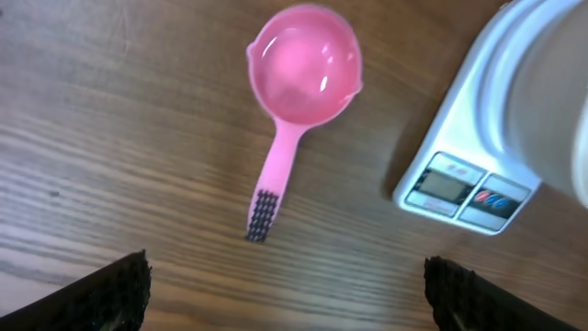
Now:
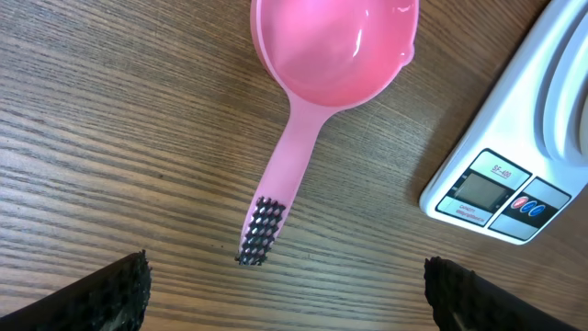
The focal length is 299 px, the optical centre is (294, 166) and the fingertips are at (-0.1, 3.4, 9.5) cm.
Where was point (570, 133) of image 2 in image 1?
[502, 135]
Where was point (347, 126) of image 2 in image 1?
[326, 138]
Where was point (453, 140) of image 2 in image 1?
[415, 146]
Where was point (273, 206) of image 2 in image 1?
[269, 197]
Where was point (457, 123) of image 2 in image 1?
[417, 133]
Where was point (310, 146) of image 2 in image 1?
[292, 153]
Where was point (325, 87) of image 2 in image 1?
[301, 112]
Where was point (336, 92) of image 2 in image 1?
[309, 115]
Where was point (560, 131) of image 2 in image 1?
[495, 134]
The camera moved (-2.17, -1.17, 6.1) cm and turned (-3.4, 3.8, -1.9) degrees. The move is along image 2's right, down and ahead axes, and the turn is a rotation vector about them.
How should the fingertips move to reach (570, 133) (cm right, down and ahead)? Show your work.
In image 1: (502, 135)
Lens distortion: small
With the camera's turn undone = (502, 135) rotated by (3.4, -3.8, 1.9) degrees = (476, 125)
Shift in x = 476 − 570 = -94 px
Pixels from centre = 476 − 294 = 182 px
Depth = (focal length × move right − pixels from centre × move ahead) / shift = (299 × (-2.17) − 182 × 6.1) / (-94) = (-648.83 − 1110.2) / (-94) = -1759.03 / (-94) = 18.7 cm
Right of the camera ≈ 17.5 cm
Down from the camera ≈ -2.1 cm
Offset = (right, down, depth) − fingertips = (17.5, -2.1, 18.7) − (-0.1, 3.4, 9.5) = (17.6, -5.5, 9.2) cm
Between the fingers? no
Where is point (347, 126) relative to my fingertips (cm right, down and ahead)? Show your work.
In image 1: (326, 138)
Lens distortion: small
With the camera's turn undone = (326, 138) rotated by (3.4, -3.8, 1.9) degrees = (307, 121)
Shift in x = 307 − 347 = -40 px
Pixels from centre = 307 − 294 = 13 px
Depth = (focal length × move right − pixels from centre × move ahead) / shift = (299 × (-2.17) − 13 × 6.1) / (-40) = (-648.83 − 79.3) / (-40) = -728.13 / (-40) = 18.2 cm
Right of the camera = (x − centre x) × depth / focal length = (347 − 294) × 18.2 / 299 = 3.2 cm
Down from the camera = (y − centre y) × depth / focal length = (126 − 166) × 18.2 / 299 = -2.4 cm
Offset = (right, down, depth) − fingertips = (3.2, -2.4, 18.2) − (-0.1, 3.4, 9.5) = (3.3, -5.8, 8.7) cm
Between the fingers? no
